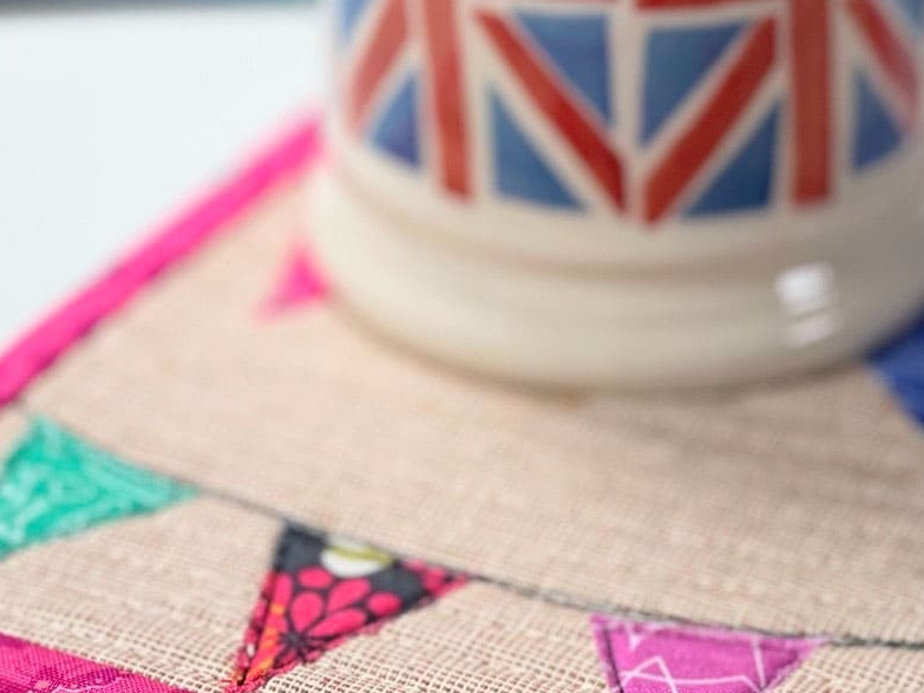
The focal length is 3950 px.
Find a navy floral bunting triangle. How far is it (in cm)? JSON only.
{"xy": [328, 601], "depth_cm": 45.3}
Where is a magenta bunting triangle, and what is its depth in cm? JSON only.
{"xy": [685, 690], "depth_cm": 44.0}
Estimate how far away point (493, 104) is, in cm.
48.4
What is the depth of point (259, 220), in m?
0.532
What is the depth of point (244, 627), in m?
0.448
